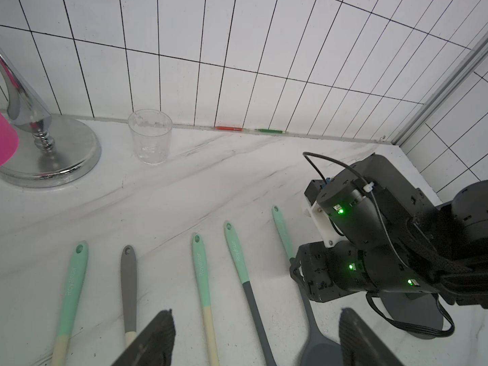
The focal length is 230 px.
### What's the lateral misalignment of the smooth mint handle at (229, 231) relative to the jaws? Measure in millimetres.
I'd say 41 mm left.

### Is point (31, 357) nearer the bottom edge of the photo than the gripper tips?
Yes.

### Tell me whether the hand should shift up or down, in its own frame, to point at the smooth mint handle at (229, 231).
Move the gripper down.

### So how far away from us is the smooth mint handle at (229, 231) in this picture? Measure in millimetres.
404 mm.

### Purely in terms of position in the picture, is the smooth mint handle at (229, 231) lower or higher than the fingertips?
The smooth mint handle at (229, 231) is higher in the picture.

